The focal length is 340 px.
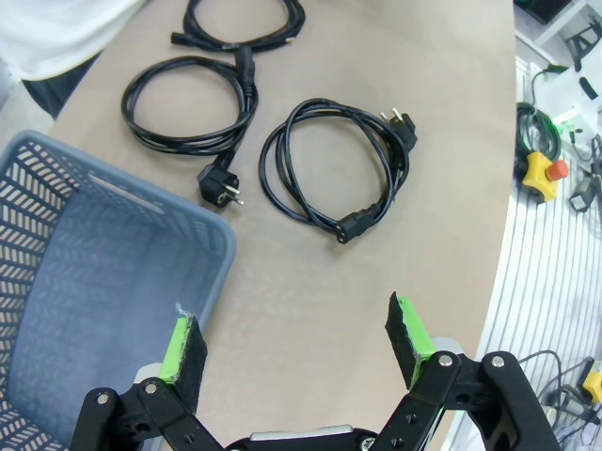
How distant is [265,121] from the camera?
0.38 meters

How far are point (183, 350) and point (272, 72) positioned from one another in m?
0.37

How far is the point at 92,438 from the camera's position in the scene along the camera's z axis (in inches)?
2.64

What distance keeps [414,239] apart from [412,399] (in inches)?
12.59

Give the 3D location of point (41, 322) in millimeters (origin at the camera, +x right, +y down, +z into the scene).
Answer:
(-290, 103, 290)

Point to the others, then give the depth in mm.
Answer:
(189, 102), 369 mm

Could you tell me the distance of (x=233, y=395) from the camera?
0.32 metres

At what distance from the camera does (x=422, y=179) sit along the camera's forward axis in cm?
39.9

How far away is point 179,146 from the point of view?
1.117 feet

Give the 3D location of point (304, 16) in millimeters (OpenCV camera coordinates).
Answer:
(2, -300, 413)

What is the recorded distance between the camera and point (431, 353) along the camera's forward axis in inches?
3.95

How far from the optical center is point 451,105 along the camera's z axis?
1.421 feet

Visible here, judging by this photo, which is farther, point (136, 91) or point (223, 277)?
point (136, 91)

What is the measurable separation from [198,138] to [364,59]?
9.94 inches

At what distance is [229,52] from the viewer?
388 mm

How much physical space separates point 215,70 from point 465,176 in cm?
34.4

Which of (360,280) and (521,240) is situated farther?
(521,240)

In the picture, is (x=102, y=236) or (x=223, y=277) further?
(x=102, y=236)
